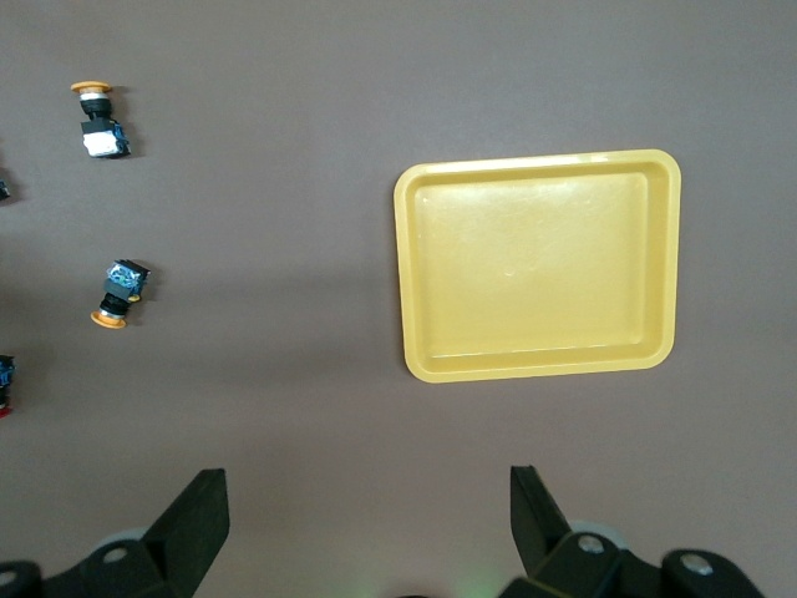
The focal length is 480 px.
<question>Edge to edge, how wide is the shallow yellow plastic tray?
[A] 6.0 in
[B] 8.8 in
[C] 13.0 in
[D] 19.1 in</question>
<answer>C</answer>
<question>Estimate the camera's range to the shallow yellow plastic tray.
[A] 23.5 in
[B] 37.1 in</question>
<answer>A</answer>
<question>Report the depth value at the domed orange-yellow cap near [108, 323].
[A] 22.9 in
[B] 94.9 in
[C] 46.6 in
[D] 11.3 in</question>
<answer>A</answer>
